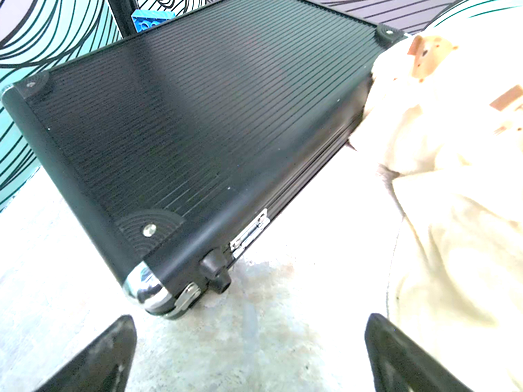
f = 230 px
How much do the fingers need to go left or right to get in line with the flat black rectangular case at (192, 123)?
Approximately 3.9 cm to the left.
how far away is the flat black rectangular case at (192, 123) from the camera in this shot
Depth: 15.4 cm.
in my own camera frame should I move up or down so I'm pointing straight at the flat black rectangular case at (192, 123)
Camera frame says up.
